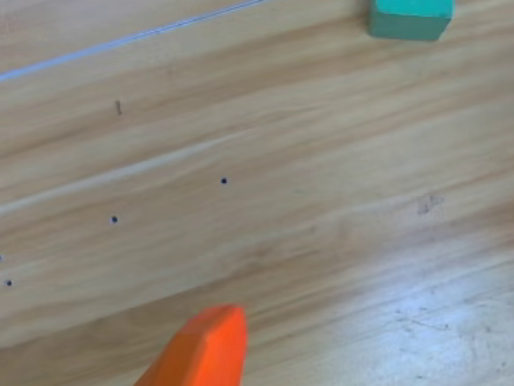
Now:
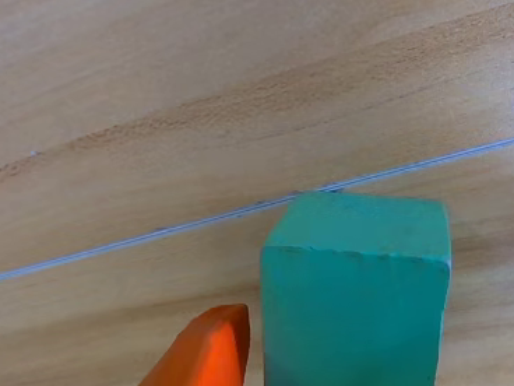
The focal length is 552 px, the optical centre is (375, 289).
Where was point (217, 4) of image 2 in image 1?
out of view
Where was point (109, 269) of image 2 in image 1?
[266, 11]
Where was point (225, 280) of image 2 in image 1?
[330, 15]
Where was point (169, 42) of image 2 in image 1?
out of view
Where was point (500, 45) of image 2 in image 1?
out of view
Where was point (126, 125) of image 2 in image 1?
out of view
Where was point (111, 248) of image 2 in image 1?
out of view
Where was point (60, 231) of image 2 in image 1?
out of view
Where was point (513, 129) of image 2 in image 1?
out of view
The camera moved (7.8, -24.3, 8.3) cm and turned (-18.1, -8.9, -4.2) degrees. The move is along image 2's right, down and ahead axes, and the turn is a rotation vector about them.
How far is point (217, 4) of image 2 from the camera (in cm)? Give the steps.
Same point in image 1: out of view, so can't triangulate
Estimated depth ~ 13.2 cm
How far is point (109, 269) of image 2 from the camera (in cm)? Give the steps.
Same point in image 1: (266, 11)
Lens distortion: small
Without the rotation = (266, 11) rotated by (18.1, 8.9, 4.2) degrees = (370, -258)
Disparity in y = -258 - 269 = -527 px
Pixels from centre = -258 - 289 = -547 px
Depth = (focal length * move down - pixels from centre * move ahead) / disparity = (552 * (-24.3) - (-547) * 8.3) / (-527) = (-13413.6 - (-4540.1)) / (-527) = -8873.5 / (-527) = 16.8 cm
